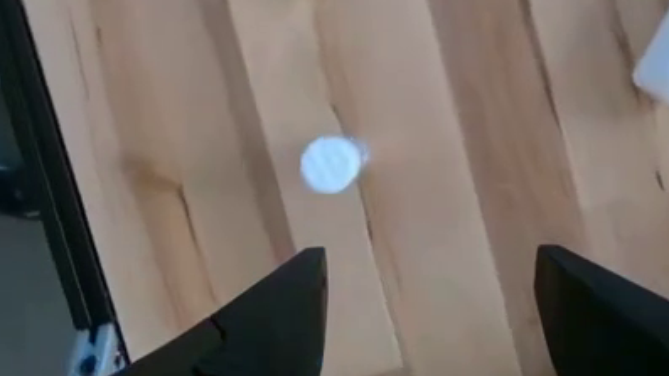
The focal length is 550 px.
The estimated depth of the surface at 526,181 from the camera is 24.3 cm.
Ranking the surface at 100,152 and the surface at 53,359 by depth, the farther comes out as the surface at 53,359.
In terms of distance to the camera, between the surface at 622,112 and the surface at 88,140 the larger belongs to the surface at 88,140.
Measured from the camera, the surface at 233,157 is 26.2 cm away.
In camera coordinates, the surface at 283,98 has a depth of 25.6 cm.
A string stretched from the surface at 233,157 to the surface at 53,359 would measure 101.6 cm.
